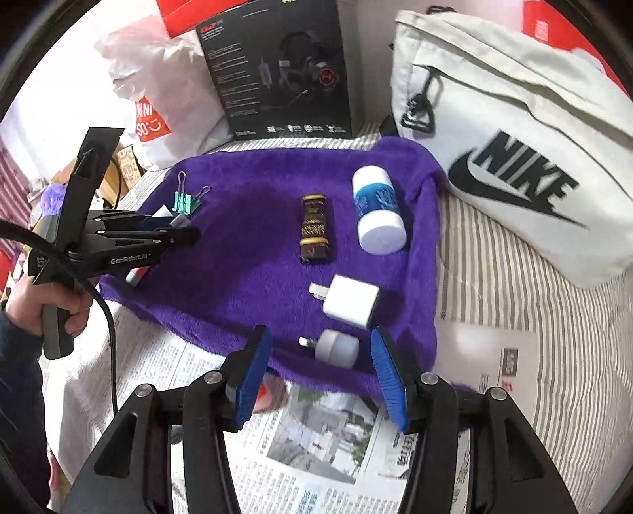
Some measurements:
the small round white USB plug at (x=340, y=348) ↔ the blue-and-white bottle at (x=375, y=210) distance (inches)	4
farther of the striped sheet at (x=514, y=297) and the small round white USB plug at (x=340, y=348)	striped sheet
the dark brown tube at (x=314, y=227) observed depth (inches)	8
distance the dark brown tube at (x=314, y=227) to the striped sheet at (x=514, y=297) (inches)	7
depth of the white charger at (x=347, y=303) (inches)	6
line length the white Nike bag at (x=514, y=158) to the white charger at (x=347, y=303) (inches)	7
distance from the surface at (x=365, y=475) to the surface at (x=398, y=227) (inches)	7
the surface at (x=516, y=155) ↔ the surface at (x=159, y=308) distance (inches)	12
